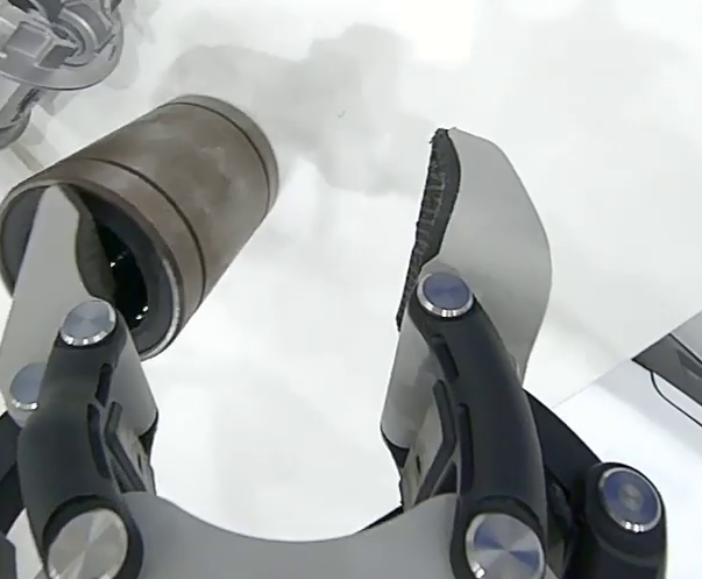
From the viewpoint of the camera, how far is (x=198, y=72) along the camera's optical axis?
6.60 inches

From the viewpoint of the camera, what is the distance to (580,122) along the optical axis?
0.150 metres

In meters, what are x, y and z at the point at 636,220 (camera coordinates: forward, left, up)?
(0.162, -0.081, 0.019)

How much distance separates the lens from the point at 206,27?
6.26 inches

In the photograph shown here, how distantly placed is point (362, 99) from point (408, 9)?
0.030 metres

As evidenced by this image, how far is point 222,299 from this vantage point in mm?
216

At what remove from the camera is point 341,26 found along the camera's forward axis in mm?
150

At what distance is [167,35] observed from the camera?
0.163 m

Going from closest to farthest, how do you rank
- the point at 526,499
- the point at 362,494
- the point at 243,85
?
1. the point at 526,499
2. the point at 243,85
3. the point at 362,494

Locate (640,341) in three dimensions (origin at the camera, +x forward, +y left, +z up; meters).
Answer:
(0.182, -0.089, -0.017)

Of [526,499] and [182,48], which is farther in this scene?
[182,48]

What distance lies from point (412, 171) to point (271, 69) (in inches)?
2.12

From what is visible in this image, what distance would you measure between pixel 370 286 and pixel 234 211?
6.2 centimetres

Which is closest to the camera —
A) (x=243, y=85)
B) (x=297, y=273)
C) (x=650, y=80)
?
(x=650, y=80)

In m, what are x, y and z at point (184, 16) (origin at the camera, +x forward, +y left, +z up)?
(0.158, 0.054, 0.083)

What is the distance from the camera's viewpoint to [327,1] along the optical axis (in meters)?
0.147

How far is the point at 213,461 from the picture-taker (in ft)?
0.875

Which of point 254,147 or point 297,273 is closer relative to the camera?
point 254,147

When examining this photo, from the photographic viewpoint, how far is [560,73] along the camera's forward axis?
14.4cm

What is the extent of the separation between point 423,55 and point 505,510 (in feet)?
0.396

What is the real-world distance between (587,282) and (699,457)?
564 millimetres

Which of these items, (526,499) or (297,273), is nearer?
(526,499)

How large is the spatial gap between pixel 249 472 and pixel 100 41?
0.629ft
